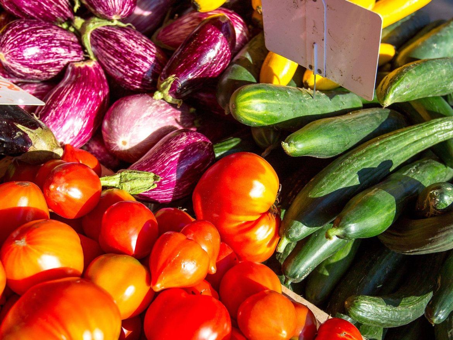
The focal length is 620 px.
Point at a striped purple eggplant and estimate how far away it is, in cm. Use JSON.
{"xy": [141, 125], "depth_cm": 78.3}
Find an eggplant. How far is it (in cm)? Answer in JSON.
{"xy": [192, 21], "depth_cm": 84.6}
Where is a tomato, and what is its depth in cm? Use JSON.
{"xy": [241, 204], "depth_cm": 64.9}
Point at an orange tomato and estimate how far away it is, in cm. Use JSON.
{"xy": [122, 282], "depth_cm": 54.1}
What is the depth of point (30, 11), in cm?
81.7
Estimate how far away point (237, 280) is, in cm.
58.0
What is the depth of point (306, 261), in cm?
67.9
